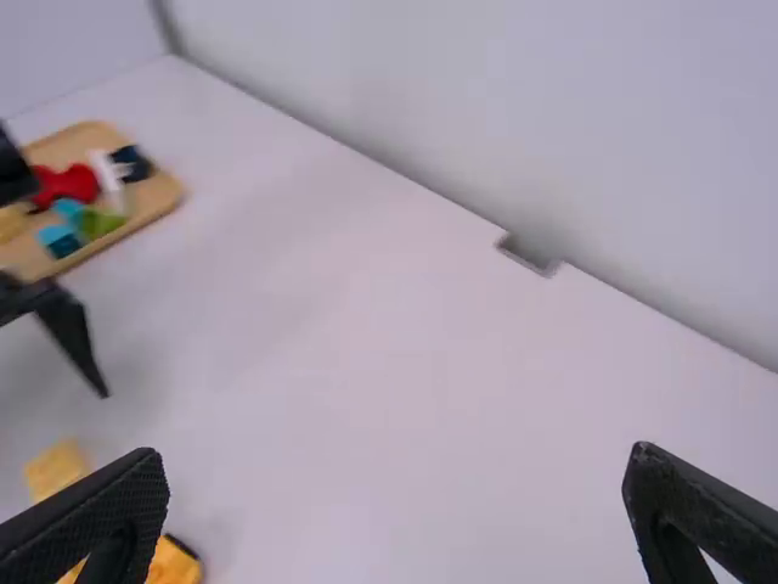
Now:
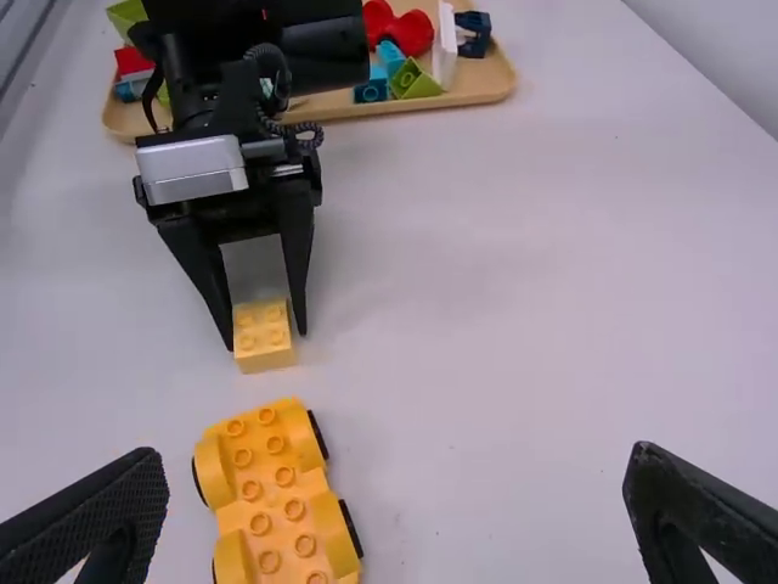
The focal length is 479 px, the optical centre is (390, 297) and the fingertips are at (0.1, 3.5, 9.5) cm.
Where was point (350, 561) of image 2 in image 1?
[188, 564]
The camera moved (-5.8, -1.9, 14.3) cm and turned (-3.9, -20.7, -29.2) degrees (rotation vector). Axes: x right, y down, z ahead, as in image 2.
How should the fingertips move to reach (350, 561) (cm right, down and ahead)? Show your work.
Same point in image 1: (188, 564)
Lens distortion: small
With the camera's turn undone = (188, 564) rotated by (3.9, 20.7, 29.2) degrees = (288, 424)
Parallax in y = 424 - 561 = -137 px
Pixels from centre = 424 - 297 = 127 px
Depth = (focal length · move down - pixels from centre · move ahead) / parallax = (479 · (-1.9) - 127 · 14.3) / (-137) = (-910.1 - 1816.1) / (-137) = -2726.2 / (-137) = 19.9 cm
Right of the camera = (x - centre x) · depth / focal length = (350 - 390) · 19.9 / 479 = -1.7 cm
Down from the camera = (y - centre y) · depth / focal length = (561 - 297) · 19.9 / 479 = 11.0 cm
From the fingertips = (right, down, depth) - fingertips = (-1.7, 11.0, 19.9) - (0.1, 3.5, 9.5) = (-1.8, 7.5, 10.4) cm
Between the fingers? no
